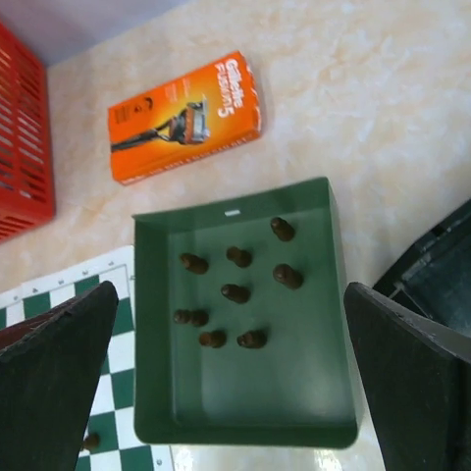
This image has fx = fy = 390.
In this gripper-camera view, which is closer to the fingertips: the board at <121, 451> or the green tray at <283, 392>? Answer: The green tray.
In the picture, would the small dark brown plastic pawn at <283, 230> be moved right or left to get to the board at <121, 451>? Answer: Left.
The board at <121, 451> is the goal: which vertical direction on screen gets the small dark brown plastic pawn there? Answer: Down.
